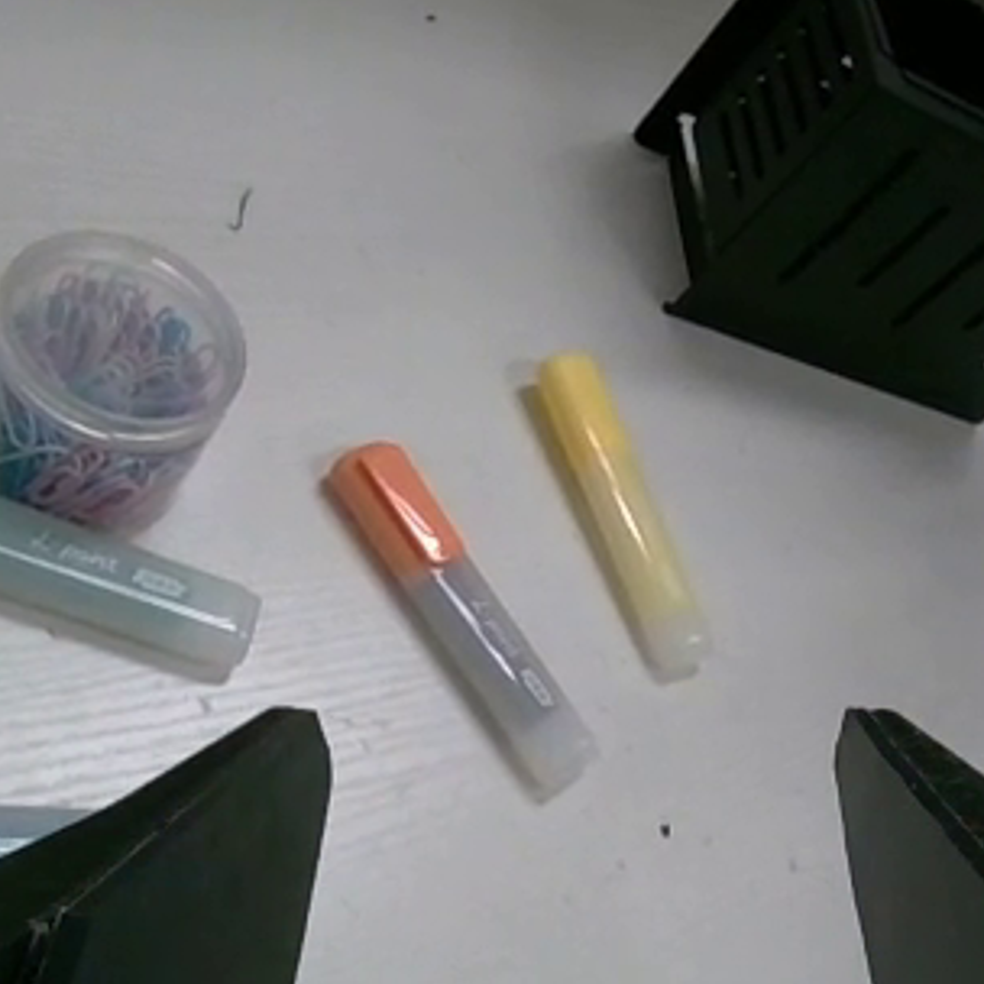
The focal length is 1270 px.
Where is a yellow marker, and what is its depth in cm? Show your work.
Location: (616, 513)
Opposite edges: (559, 357), (688, 672)
Size in the image = √((688 − 559)² + (672 − 357)²) = 340 px
Actual size ≈ 11.9 cm
Depth = focal length × actual size ÷ size in the image = 1270 × 11.9 ÷ 340 = 44.5 cm
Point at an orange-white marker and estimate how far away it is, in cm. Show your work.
Location: (461, 616)
Opposite edges: (353, 450), (572, 779)
Size in the image = √((572 − 353)² + (779 − 450)²) = 395 px
Actual size ≈ 11.8 cm
Depth = focal length × actual size ÷ size in the image = 1270 × 11.8 ÷ 395 = 37.9 cm
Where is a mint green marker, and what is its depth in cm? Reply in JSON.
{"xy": [4, 551], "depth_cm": 30.8}
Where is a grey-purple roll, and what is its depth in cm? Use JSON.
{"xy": [108, 383], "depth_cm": 30.9}
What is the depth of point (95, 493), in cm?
32.0
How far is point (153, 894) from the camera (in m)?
0.10
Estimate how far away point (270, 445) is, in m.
0.38
